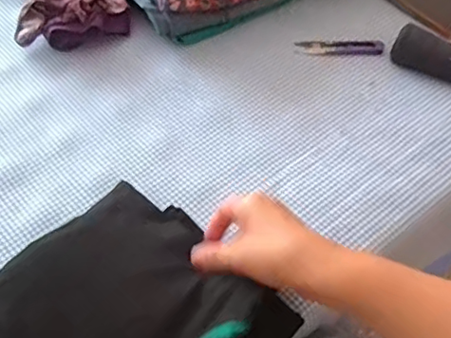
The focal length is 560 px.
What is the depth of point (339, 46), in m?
0.65
